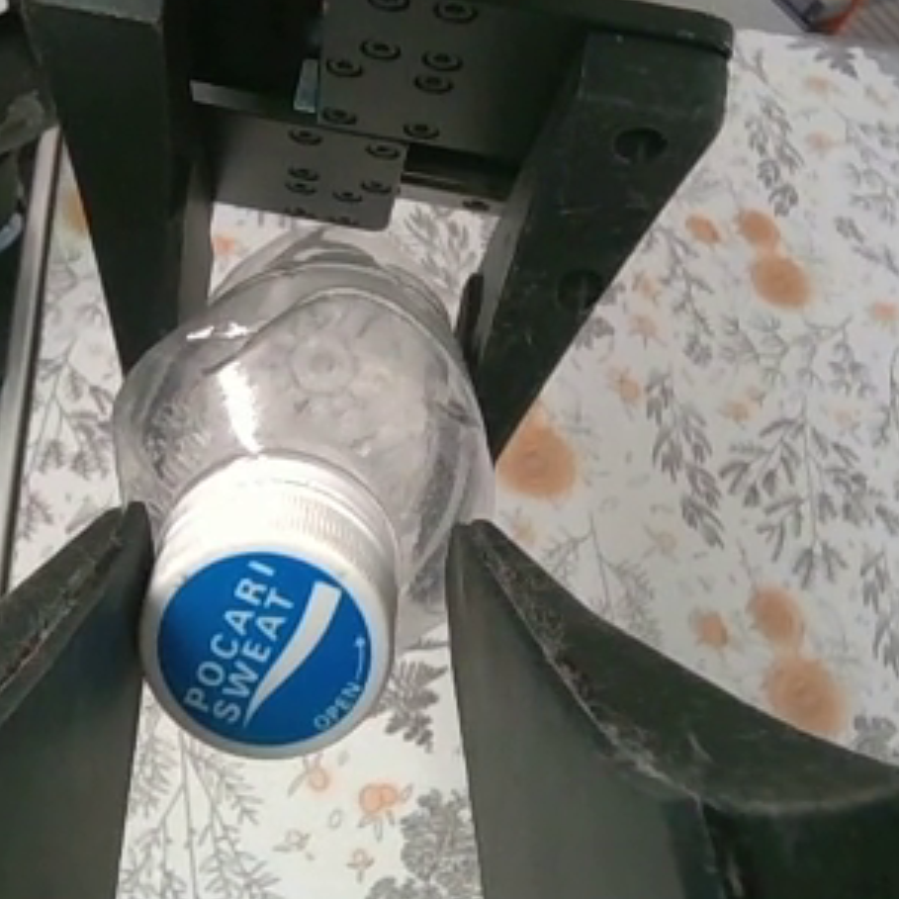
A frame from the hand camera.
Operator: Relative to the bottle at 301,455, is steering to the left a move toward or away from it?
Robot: toward
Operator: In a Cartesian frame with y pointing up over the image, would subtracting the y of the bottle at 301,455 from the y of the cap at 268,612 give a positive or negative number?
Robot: negative
